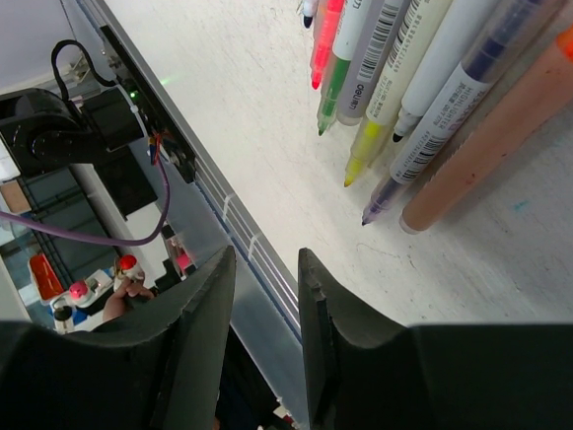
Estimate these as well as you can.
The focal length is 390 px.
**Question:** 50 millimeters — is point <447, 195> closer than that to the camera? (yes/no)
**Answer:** No

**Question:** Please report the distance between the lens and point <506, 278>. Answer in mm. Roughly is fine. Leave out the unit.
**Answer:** 127

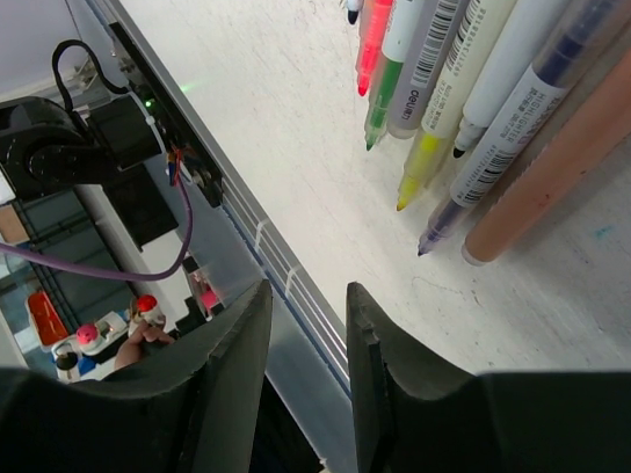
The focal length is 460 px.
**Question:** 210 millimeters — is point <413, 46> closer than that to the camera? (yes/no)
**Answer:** Yes

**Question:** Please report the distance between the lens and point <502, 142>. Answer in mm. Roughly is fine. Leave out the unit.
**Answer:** 108

